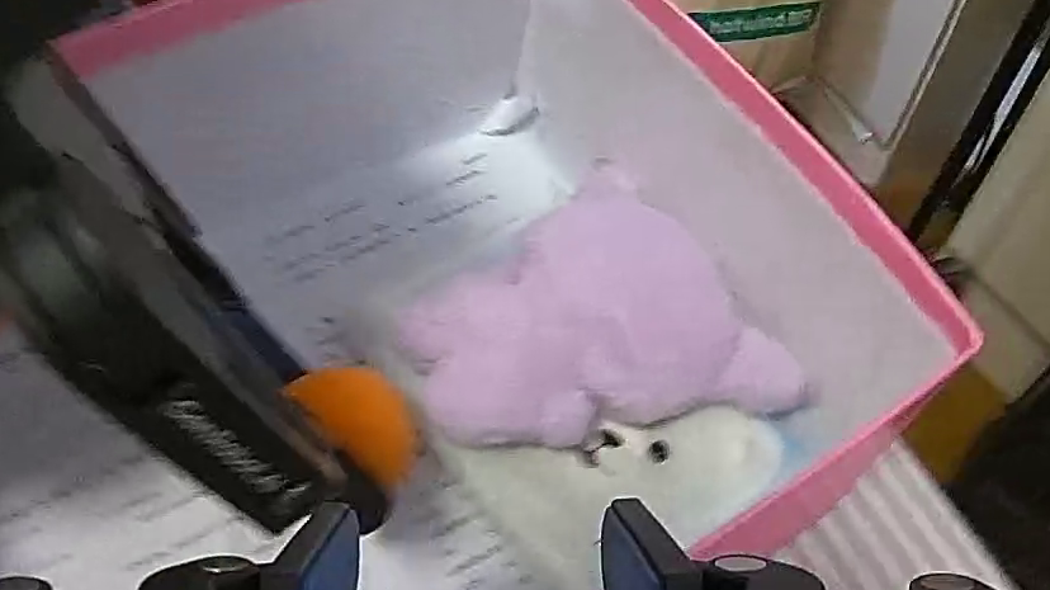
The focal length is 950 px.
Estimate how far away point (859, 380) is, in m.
0.25
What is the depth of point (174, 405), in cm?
14.7
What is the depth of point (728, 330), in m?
0.27
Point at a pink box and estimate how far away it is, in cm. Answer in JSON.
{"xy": [455, 72], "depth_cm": 33.5}
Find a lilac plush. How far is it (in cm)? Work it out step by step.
Position in the image: (610, 319)
Endpoints: (474, 446), (719, 276)
Span in pixels = sqrt((719 - 474)^2 + (446 - 276)^2) = 298 px
Real span ≈ 8.8 cm
Distance from the camera = focal length * real span / span in pixels = 950 * 8.8 / 298 = 28.1 cm
